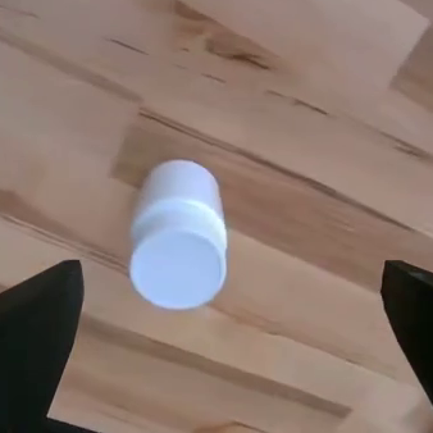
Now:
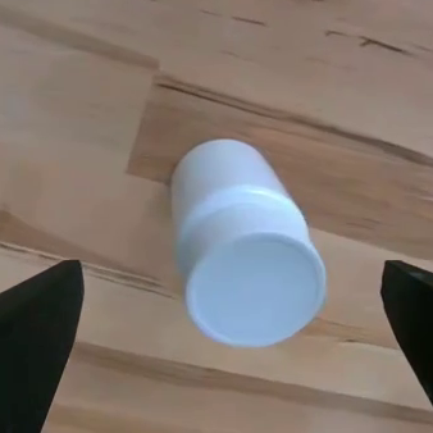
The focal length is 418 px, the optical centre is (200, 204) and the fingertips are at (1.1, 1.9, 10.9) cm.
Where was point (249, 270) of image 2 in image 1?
[172, 255]
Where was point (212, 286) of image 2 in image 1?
[148, 263]
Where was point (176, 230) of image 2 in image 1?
[132, 222]
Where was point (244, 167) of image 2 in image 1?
[191, 183]
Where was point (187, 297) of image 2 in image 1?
[131, 270]
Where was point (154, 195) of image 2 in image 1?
[125, 195]
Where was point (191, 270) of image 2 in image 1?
[134, 251]
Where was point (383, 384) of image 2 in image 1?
[299, 374]
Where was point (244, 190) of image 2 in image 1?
[181, 200]
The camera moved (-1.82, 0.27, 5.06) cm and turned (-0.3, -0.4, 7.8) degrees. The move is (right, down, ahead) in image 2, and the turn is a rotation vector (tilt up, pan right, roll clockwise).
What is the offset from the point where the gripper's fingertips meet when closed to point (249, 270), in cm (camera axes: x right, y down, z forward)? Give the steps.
Same point in image 1: (172, 255)
Lens distortion: small
With the camera's turn undone = (172, 255) rotated by (0.3, 0.4, -7.8) degrees = (182, 256)
Parallax in x = 182 − 249 = -67 px
Pixels from centre = 182 − 200 = -18 px
Depth = (focal length × move right − pixels from centre × move ahead) / parallax = (418 × (-1.82) − (-18) × 5.06) / (-67) = (-760.76 − (-91.08)) / (-67) = -669.68 / (-67) = 10.0 cm
Right of the camera = (x − centre x) × depth / focal length = (249 − 200) × 10.0 / 418 = 1.2 cm
Down from the camera = (y − centre y) × depth / focal length = (270 − 204) × 10.0 / 418 = 1.6 cm
From the fingertips = (right, down, depth) − fingertips = (1.2, 1.6, 10.0) − (1.1, 1.9, 10.9) = (0.1, -0.3, -0.9) cm
Between the fingers? yes
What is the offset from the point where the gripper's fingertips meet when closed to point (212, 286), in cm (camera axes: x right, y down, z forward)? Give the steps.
Same point in image 1: (148, 263)
Lens distortion: small
With the camera's turn undone = (148, 263) rotated by (0.3, 0.4, -7.8) degrees = (159, 267)
Parallax in x = 159 − 212 = -53 px
Pixels from centre = 159 − 200 = -41 px
Depth = (focal length × move right − pixels from centre × move ahead) / parallax = (418 × (-1.82) − (-41) × 5.06) / (-53) = (-760.76 − (-207.46)) / (-53) = -553.3 / (-53) = 10.4 cm
Right of the camera = (x − centre x) × depth / focal length = (212 − 200) × 10.4 / 418 = 0.3 cm
Down from the camera = (y − centre y) × depth / focal length = (286 − 204) × 10.4 / 418 = 2.0 cm
From the fingertips = (right, down, depth) − fingertips = (0.3, 2.0, 10.4) − (1.1, 1.9, 10.9) = (-0.8, 0.1, -0.5) cm
Between the fingers? yes
